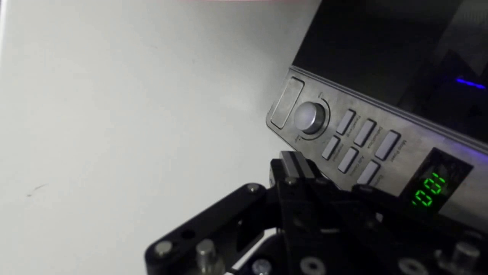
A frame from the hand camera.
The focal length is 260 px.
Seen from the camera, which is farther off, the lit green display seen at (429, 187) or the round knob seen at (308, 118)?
round knob
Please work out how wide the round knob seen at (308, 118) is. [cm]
3.2
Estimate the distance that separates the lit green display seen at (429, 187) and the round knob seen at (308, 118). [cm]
11.5
